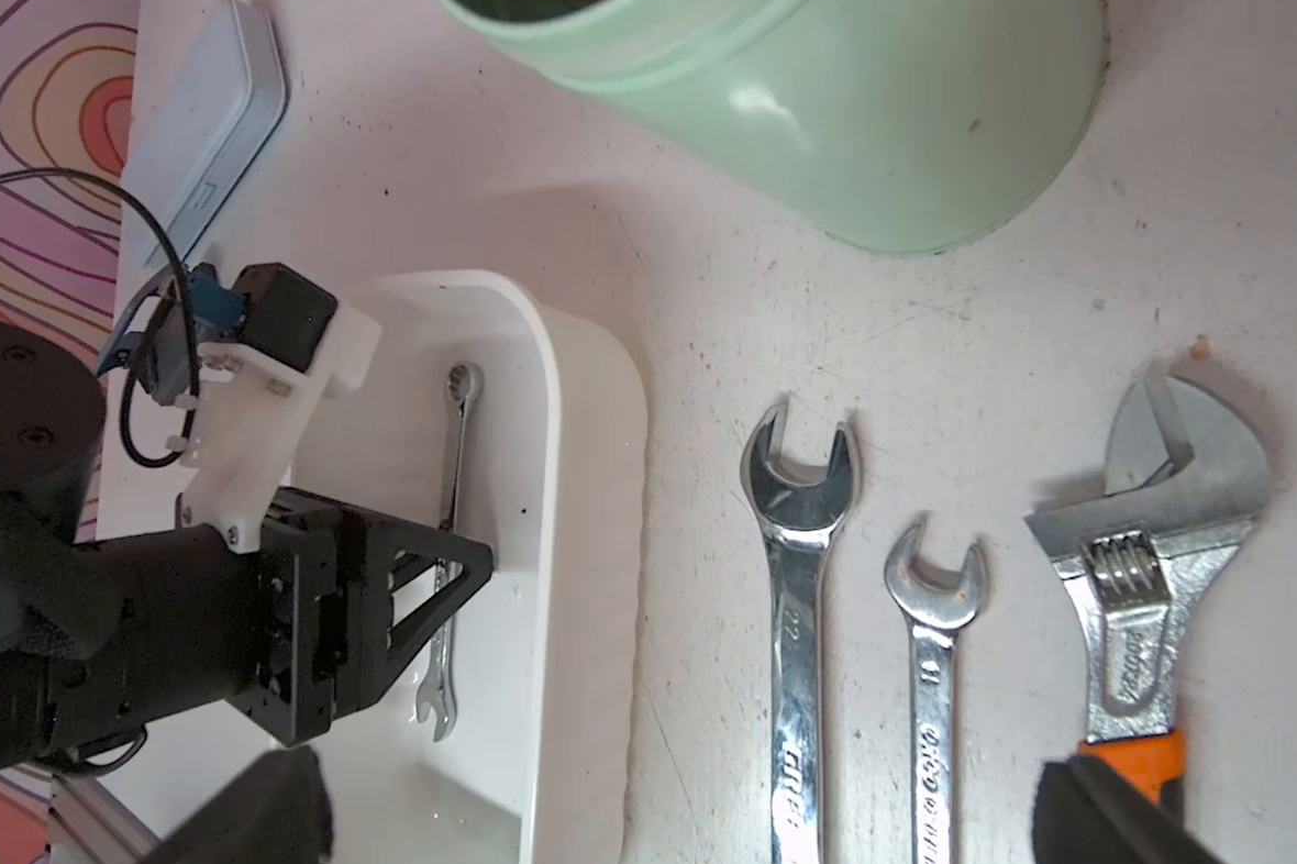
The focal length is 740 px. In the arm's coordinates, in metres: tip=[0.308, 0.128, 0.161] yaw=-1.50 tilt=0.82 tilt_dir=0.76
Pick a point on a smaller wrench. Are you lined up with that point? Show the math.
Smaller wrench: pixel (462, 385)
Going straight down, the gripper lands at: (988, 625)
Gap right in the image: about -0.243 m
Gap up in the image: about 0.083 m
Image right, in the arm's axes = (cos(yaw), sin(yaw)) = (cos(-1.50), sin(-1.50)) = (0.071, -0.997)
Image up, in the arm's axes = (-sin(yaw), cos(yaw)) = (0.997, 0.071)
Move = gap right * image right + gap up * image up = -0.243 * (0.071, -0.997) + 0.083 * (0.997, 0.071) = (0.065, 0.248) m
New position = tip + move = (0.308, 0.128) + (0.065, 0.248) = (0.373, 0.376) m
Distance to move = sqrt(0.065^2 + 0.248^2) = 0.256 m
Lined up (within 0.02 m)? 0.256 >= 0.02, so no
